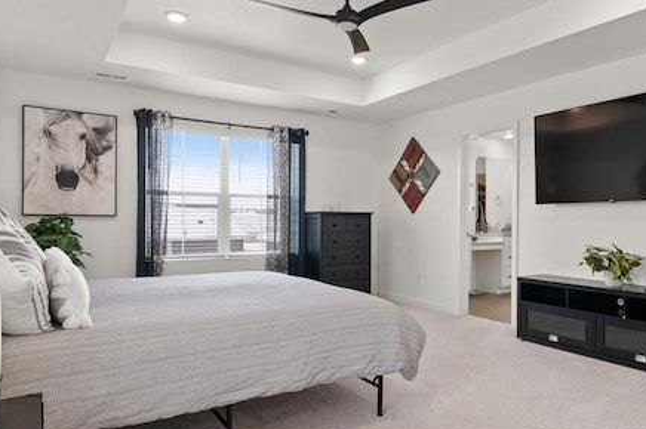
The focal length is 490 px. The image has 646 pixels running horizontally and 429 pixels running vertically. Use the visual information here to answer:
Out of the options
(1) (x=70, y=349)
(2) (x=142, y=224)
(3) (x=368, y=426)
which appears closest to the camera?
(1) (x=70, y=349)

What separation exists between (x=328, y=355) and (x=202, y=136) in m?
3.85

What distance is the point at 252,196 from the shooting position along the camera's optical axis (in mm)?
6002

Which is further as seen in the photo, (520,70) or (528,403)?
(520,70)

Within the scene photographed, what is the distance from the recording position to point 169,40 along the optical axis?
4.73 metres

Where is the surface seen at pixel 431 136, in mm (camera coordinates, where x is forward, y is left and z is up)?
(6016, -1361, 961)

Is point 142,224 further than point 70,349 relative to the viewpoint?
Yes

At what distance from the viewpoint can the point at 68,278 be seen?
2.29 meters

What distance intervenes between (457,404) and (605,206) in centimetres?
240

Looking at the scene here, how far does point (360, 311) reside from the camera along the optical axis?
2691mm

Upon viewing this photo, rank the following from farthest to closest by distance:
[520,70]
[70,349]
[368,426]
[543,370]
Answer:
1. [520,70]
2. [543,370]
3. [368,426]
4. [70,349]

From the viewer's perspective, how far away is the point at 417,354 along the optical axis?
281 cm

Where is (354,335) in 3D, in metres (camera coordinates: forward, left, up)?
(2.63, -0.18, -0.64)

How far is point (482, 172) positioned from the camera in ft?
24.4

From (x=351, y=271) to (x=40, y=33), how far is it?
382 centimetres

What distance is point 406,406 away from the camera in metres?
2.87

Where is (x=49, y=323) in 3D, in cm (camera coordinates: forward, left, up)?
(211, 107, -44)

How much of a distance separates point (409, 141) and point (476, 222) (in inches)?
75.1

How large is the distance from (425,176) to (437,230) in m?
0.70

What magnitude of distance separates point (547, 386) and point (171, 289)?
2546 mm

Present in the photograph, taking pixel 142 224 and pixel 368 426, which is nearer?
pixel 368 426

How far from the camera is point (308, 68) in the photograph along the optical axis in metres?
5.43

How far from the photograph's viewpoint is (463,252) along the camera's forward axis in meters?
5.60
